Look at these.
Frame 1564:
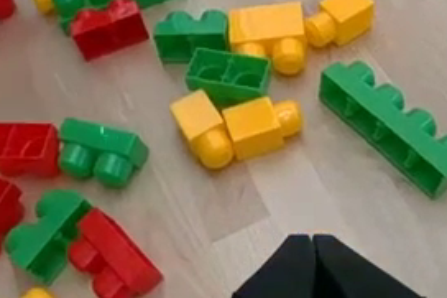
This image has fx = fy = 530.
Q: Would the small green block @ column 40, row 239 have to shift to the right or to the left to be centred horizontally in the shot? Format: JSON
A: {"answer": "right"}
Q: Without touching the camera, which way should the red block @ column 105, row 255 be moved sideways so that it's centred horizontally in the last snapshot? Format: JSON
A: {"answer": "right"}
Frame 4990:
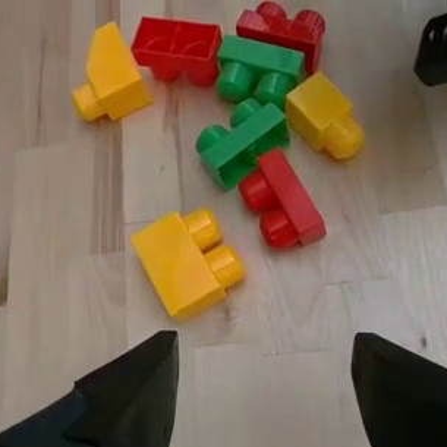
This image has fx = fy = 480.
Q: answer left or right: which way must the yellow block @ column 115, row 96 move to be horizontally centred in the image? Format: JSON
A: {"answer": "right"}
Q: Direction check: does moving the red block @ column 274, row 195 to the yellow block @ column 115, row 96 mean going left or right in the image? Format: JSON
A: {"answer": "left"}
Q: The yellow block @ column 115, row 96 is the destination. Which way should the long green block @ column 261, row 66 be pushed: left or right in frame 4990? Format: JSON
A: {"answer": "left"}
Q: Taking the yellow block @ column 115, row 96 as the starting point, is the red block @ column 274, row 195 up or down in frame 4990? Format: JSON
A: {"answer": "down"}
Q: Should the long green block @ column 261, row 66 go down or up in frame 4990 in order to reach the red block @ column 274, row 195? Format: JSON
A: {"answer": "down"}
